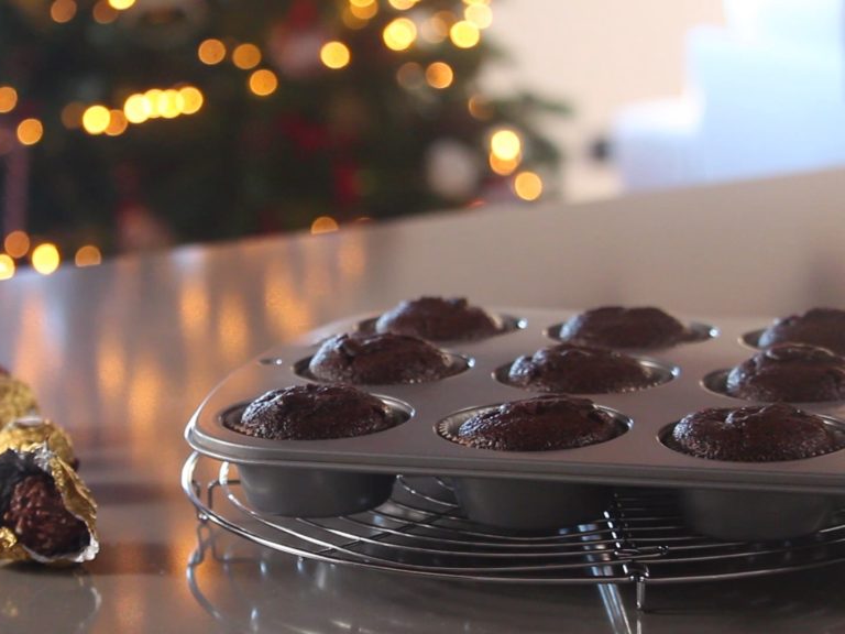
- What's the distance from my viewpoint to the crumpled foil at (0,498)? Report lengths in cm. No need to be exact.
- 78 cm or so.
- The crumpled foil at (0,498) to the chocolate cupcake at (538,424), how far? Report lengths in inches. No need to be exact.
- Just about 8 in.
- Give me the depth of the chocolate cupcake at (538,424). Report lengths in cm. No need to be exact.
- It's about 77 cm away.
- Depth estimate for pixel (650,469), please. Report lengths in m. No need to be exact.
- Roughly 0.73 m from the viewpoint.
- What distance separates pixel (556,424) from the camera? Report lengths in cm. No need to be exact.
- Maybe 77 cm.
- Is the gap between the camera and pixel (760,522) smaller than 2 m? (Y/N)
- Y
